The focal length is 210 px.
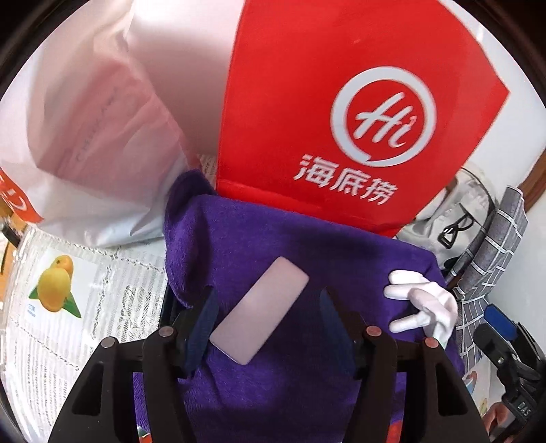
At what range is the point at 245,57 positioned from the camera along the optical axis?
0.091 m

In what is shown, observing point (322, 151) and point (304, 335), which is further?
point (304, 335)

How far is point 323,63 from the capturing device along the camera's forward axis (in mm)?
90

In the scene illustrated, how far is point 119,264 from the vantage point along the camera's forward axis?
16.3 cm

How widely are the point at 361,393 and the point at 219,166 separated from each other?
18.1cm

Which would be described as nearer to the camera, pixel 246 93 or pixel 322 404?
pixel 246 93

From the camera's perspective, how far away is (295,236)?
0.208 meters

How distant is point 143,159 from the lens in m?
0.123

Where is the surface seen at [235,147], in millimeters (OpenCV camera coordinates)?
(-26, -70, 152)

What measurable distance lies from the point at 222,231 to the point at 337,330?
0.460 feet

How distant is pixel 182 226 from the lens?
0.168 metres

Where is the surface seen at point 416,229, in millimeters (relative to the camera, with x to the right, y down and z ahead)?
(215, -11, 250)

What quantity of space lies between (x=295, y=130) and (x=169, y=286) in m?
0.146

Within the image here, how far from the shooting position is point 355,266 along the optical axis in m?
0.227

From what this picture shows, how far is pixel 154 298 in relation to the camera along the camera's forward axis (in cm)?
16.1

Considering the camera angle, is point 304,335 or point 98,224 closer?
point 98,224

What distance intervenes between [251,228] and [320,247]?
0.076 metres
